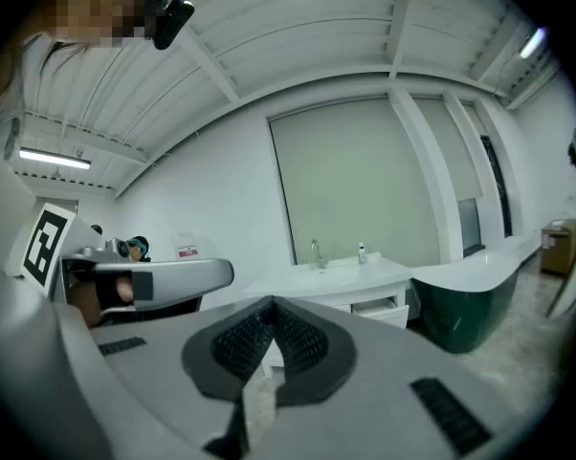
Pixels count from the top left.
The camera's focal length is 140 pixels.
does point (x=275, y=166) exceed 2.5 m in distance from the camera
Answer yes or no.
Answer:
no
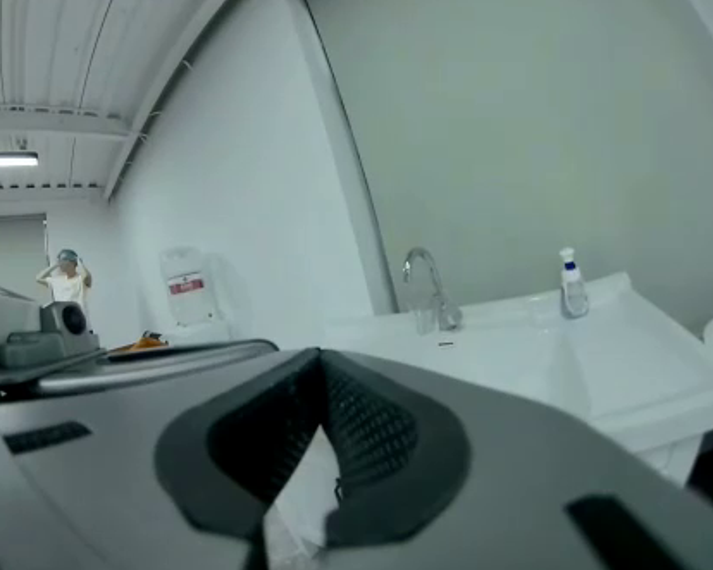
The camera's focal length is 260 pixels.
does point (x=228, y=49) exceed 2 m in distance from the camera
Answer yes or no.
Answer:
no
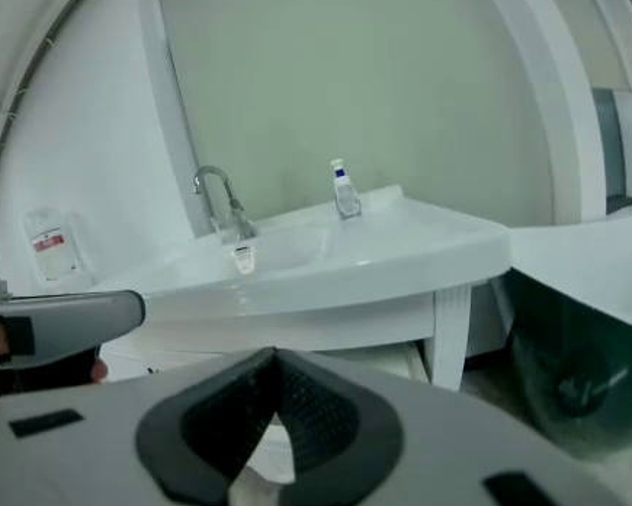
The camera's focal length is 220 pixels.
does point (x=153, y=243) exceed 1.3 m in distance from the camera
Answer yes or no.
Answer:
no
